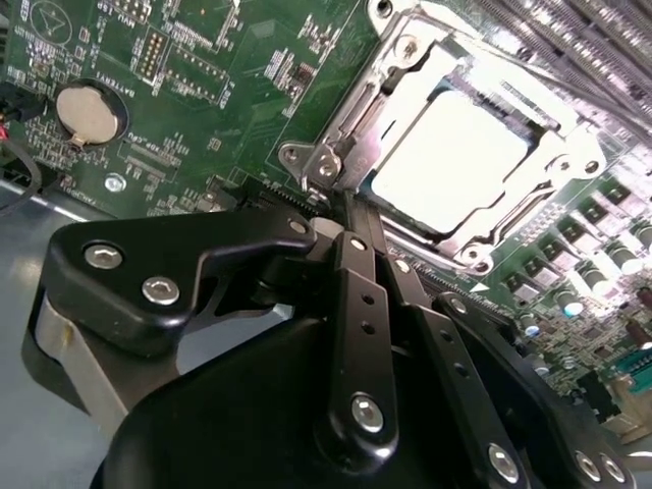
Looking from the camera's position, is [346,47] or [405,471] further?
[346,47]

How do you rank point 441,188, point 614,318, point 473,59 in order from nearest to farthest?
1. point 473,59
2. point 441,188
3. point 614,318

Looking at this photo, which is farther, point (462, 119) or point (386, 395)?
point (462, 119)

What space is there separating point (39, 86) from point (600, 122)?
0.19 meters

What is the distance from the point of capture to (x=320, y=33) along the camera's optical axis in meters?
0.12

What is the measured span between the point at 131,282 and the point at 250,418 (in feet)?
0.10

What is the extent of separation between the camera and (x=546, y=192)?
148mm

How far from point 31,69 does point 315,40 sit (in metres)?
0.10

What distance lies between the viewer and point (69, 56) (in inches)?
5.13

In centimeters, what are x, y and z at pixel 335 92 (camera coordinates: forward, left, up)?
(13.4, -0.4, 5.0)

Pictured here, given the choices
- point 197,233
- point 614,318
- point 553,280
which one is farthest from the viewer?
point 614,318

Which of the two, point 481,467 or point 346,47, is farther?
point 346,47

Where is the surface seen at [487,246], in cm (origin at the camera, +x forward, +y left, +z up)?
(16.1, -6.5, -0.1)

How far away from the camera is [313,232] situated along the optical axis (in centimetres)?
11.5

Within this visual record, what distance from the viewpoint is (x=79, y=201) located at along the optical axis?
16.1cm

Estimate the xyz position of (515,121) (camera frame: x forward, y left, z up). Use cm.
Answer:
(13.4, -6.4, 4.0)

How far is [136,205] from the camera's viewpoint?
16.2cm

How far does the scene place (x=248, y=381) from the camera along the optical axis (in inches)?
2.66

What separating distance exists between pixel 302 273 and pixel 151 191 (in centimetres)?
8.3

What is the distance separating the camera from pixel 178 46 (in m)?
0.13

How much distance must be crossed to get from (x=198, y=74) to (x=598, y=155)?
0.14 m

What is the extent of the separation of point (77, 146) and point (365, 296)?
4.58 inches

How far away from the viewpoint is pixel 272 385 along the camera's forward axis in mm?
69
